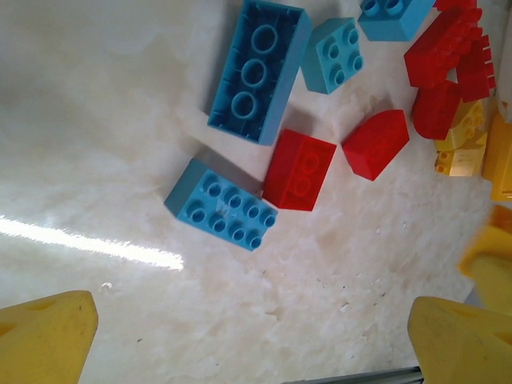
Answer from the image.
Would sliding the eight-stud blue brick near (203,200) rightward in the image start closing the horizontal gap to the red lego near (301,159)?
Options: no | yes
yes
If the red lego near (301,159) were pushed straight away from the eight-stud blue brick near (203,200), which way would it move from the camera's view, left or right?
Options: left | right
right
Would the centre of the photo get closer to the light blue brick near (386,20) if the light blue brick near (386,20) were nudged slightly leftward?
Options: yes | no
yes
